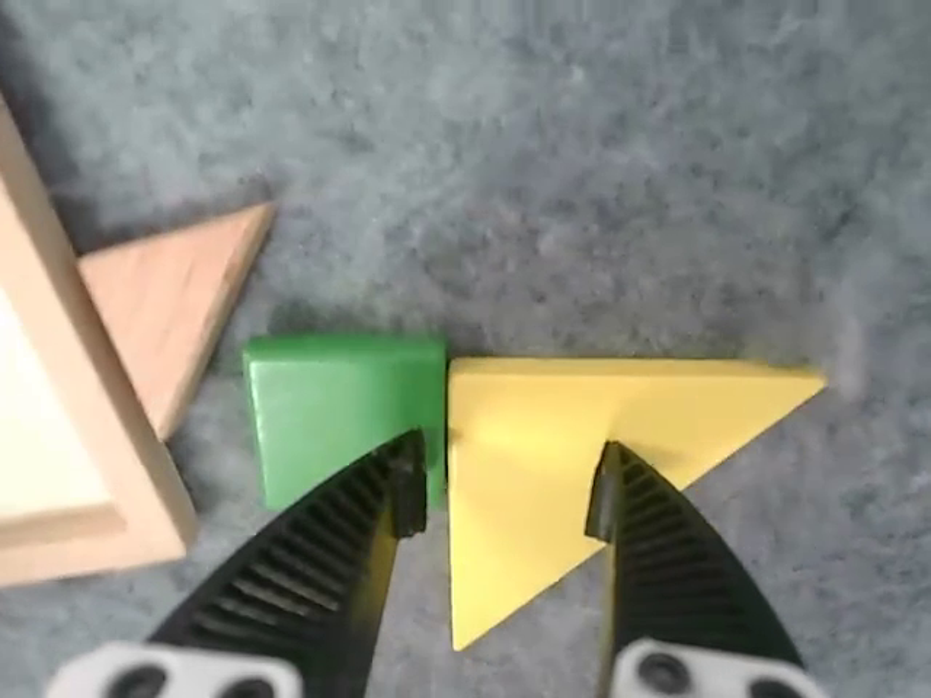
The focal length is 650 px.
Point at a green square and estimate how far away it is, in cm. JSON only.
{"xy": [336, 409], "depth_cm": 11.8}
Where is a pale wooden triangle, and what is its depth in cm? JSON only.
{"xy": [162, 298], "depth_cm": 10.9}
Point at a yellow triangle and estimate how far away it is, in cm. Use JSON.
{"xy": [582, 428], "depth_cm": 12.2}
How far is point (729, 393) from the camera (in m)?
0.118
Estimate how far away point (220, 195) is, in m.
0.111
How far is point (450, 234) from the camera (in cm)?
11.4
